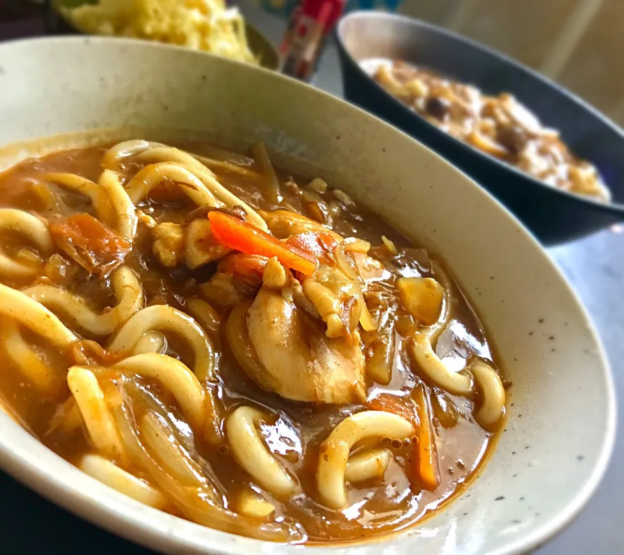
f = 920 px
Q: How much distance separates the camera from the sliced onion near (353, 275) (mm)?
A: roughly 268mm
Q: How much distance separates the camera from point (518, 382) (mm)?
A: roughly 263mm
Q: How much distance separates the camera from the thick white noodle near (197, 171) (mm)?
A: roughly 279mm
